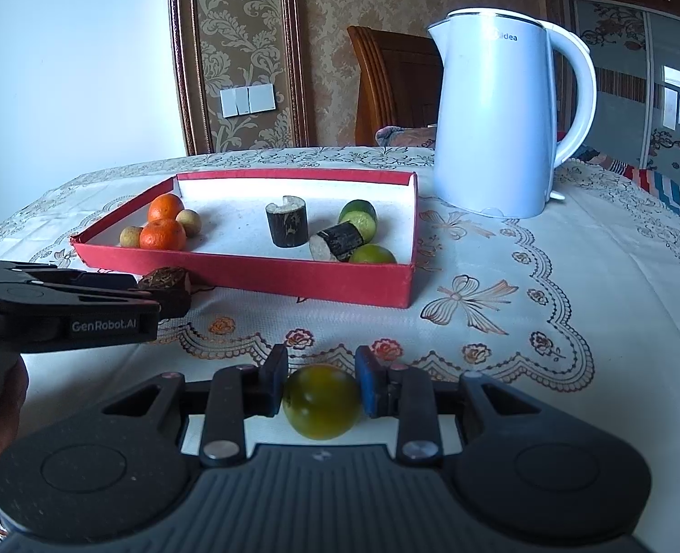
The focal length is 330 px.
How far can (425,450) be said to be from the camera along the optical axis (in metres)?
0.057

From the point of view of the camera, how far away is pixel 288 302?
0.764ft

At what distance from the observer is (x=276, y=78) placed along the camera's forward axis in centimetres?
94.8

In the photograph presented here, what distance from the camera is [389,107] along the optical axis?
113.2 cm

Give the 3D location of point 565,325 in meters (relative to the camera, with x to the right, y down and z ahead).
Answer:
(0.156, 0.034, 0.195)

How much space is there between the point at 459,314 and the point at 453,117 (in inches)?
9.54

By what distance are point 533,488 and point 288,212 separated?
257mm

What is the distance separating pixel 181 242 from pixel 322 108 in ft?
3.386

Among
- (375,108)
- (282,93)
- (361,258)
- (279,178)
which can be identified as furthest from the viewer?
(375,108)

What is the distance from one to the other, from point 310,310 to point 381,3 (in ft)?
4.639

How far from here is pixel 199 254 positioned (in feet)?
0.746

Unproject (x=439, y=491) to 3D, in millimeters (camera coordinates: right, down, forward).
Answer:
(17, 35, 46)

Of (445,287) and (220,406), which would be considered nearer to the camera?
(220,406)

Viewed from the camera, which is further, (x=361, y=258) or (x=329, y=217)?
(x=329, y=217)

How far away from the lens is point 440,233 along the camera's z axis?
1.007ft

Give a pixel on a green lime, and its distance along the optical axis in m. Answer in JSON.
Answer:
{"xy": [321, 401], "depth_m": 0.113}

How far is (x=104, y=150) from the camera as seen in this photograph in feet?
2.664

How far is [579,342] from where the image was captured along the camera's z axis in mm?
180
